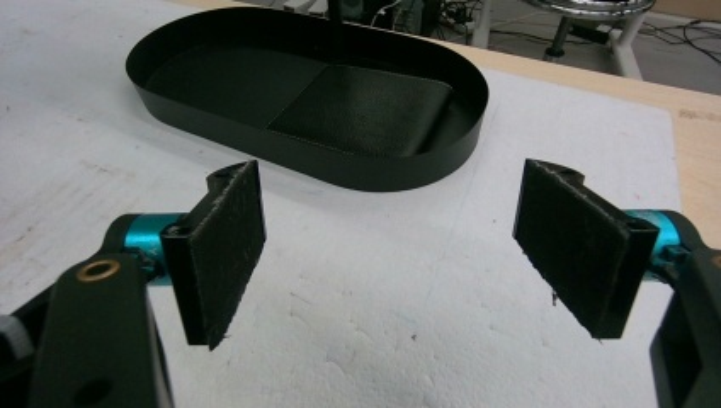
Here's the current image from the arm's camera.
Is the distance from the camera to point x=373, y=150 smaller than the distance from the camera to point x=201, y=33?
yes
What distance is point x=264, y=68 from the camera at?
roughly 34.2 cm
camera to point x=305, y=101 distance pls
roughly 28.6 cm
Is point x=400, y=284 set back farther from the camera than point x=565, y=245?
yes
How far is point x=417, y=201 from where the picture was taken?
roughly 23.3 cm
